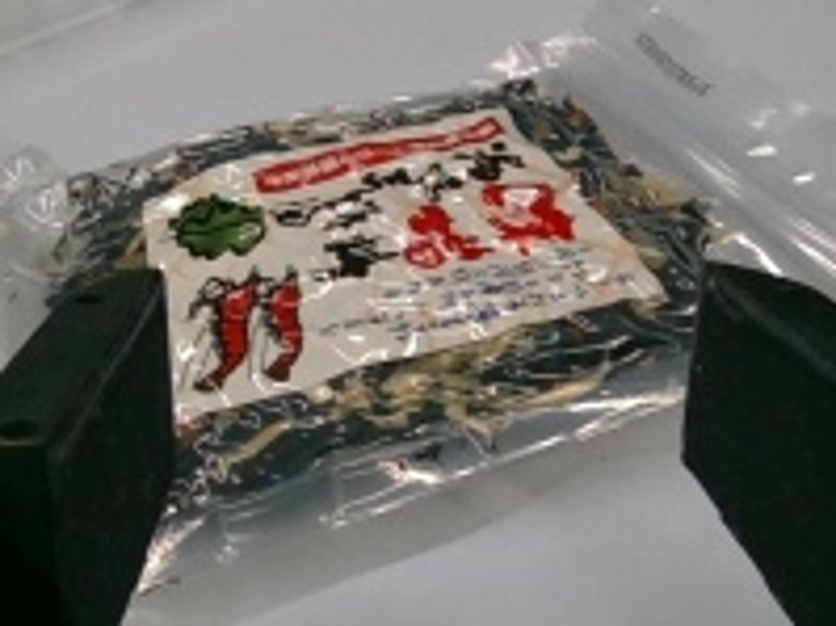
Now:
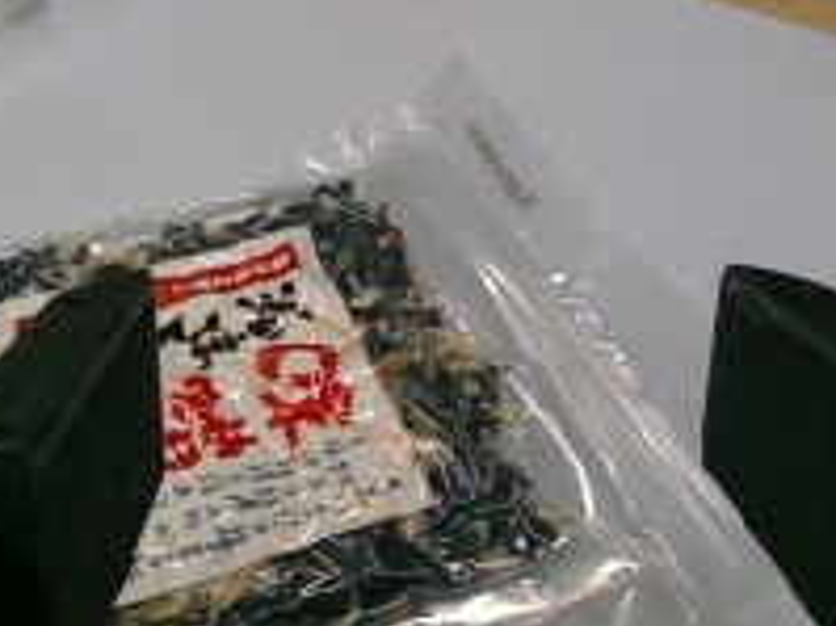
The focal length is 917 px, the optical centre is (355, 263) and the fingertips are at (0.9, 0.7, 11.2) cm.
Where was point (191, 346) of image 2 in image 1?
[418, 186]
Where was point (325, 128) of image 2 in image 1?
[494, 48]
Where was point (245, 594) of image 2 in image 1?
[508, 350]
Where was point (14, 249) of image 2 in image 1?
[234, 129]
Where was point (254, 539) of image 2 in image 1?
[506, 314]
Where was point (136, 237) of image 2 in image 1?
[347, 119]
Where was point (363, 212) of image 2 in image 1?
[549, 101]
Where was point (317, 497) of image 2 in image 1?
[557, 286]
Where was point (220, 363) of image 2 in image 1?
[448, 197]
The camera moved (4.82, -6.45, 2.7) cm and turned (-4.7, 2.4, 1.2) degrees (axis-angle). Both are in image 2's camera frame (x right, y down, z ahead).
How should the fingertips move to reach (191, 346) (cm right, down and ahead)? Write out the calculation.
In image 1: (418, 186)
Lens distortion: small
With the camera's turn undone = (418, 186) rotated by (4.7, -2.4, -1.2) degrees = (377, 109)
Parallax in y = 109 - 346 = -237 px
Pixels from centre = 109 - 263 = -154 px
Depth = (focal length × move down - pixels from centre × move ahead) / parallax = (917 × (-6.45) - (-154) × 2.7) / (-237) = (-5914.65 - (-415.8)) / (-237) = -5498.85 / (-237) = 23.2 cm
Right of the camera = (x - centre x) × depth / focal length = (191 - 355) × 23.2 / 917 = -4.1 cm
Down from the camera = (y - centre y) × depth / focal length = (346 - 263) × 23.2 / 917 = 2.1 cm
Offset = (right, down, depth) - fingertips = (-4.1, 2.1, 23.2) - (0.9, 0.7, 11.2) = (-5.0, 1.4, 12.0) cm
Between the fingers? no
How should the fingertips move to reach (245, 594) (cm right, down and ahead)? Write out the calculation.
In image 1: (508, 350)
Lens distortion: small
With the camera's turn undone = (508, 350) rotated by (4.7, -2.4, -1.2) degrees = (469, 271)
Parallax in y = 271 - 594 = -323 px
Pixels from centre = 271 - 263 = 8 px
Depth = (focal length × move down - pixels from centre × move ahead) / parallax = (917 × (-6.45) - 8 × 2.7) / (-323) = (-5914.65 - 21.6) / (-323) = -5936.25 / (-323) = 18.4 cm
Right of the camera = (x - centre x) × depth / focal length = (245 - 355) × 18.4 / 917 = -2.2 cm
Down from the camera = (y - centre y) × depth / focal length = (594 - 263) × 18.4 / 917 = 6.6 cm
Offset = (right, down, depth) - fingertips = (-2.2, 6.6, 18.4) - (0.9, 0.7, 11.2) = (-3.1, 5.9, 7.2) cm
Between the fingers? no
